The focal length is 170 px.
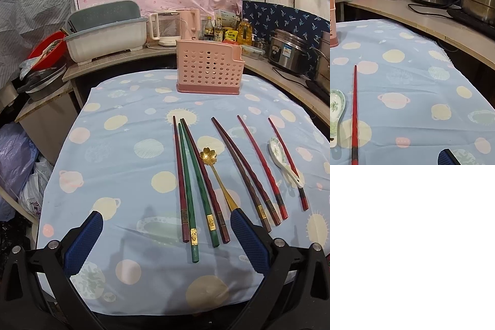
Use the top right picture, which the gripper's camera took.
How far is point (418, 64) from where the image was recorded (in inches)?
15.36

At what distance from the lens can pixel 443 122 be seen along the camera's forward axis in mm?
263

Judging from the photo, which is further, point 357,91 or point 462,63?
point 462,63

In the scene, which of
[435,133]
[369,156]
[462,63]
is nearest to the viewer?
[369,156]

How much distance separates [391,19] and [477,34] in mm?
353

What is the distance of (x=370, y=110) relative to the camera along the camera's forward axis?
0.254 meters

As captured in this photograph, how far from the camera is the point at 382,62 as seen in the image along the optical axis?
0.376 meters

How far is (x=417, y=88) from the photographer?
320 mm

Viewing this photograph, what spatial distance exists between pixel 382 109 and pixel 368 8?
58.4cm

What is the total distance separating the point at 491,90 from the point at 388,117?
1.518ft

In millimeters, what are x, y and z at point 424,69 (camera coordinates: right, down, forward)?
(26, -28, 378)

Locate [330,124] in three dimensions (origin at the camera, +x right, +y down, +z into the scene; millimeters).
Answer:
(-107, 54, 201)

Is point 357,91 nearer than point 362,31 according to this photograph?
Yes

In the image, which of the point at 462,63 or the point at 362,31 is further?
the point at 462,63

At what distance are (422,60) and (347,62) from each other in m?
0.175

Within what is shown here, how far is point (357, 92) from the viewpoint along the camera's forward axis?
284 mm

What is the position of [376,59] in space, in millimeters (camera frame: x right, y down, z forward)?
(-81, -52, 382)

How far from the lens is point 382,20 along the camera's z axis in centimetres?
65.8

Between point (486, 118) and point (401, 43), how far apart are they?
294 millimetres

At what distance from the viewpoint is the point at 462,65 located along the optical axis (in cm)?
56.8

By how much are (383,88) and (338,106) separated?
0.089 m

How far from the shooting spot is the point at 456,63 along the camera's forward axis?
56.6 cm

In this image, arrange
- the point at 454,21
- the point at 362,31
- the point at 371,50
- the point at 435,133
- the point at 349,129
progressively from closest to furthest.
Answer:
the point at 349,129
the point at 435,133
the point at 371,50
the point at 362,31
the point at 454,21
